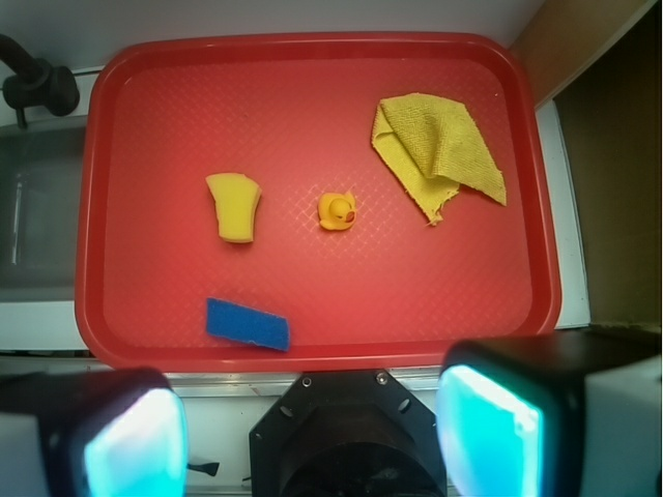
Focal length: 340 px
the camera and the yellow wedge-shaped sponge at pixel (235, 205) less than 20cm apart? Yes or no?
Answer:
No
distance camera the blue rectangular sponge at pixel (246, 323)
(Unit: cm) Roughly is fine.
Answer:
27cm
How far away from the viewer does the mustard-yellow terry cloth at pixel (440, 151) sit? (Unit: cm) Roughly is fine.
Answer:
27cm
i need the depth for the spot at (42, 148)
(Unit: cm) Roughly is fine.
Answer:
31cm
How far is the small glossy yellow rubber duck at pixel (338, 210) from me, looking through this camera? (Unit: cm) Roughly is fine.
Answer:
28cm
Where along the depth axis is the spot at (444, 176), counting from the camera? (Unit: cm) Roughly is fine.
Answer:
30cm
